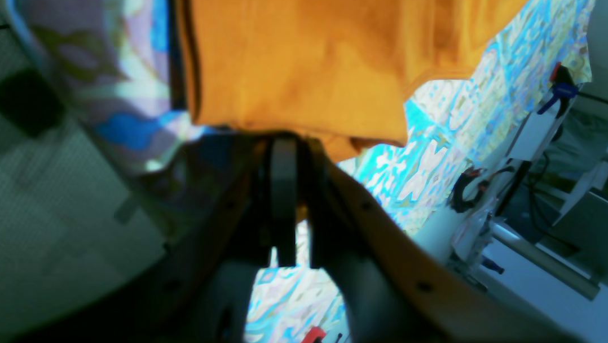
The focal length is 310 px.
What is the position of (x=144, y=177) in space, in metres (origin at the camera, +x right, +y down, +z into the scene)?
(-0.052, 0.002, 0.098)

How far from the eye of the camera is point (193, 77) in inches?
3.44

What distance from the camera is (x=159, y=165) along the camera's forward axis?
0.097 meters

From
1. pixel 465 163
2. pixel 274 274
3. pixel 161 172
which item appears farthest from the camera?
pixel 465 163

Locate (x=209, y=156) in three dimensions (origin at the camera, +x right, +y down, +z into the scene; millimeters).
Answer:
(-32, -5, 103)

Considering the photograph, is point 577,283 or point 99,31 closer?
point 99,31

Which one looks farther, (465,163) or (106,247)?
(106,247)

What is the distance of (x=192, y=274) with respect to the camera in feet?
0.195

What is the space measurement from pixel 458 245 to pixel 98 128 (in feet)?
2.674

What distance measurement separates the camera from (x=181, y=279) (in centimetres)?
5.8

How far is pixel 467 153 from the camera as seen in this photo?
0.399m

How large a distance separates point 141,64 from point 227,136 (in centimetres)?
3.3

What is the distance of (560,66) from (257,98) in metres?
0.695

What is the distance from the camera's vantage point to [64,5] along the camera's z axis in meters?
0.064

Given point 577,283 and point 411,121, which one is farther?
point 577,283

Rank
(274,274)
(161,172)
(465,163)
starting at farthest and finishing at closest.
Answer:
1. (465,163)
2. (274,274)
3. (161,172)

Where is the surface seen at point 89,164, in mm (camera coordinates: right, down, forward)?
(-526, -18, 736)

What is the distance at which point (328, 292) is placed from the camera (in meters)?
0.271

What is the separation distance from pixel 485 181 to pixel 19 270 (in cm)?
106.8

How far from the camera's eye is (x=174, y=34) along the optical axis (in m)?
0.083

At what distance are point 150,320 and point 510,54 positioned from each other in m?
0.387

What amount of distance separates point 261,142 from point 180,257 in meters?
0.053

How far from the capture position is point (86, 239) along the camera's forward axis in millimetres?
813
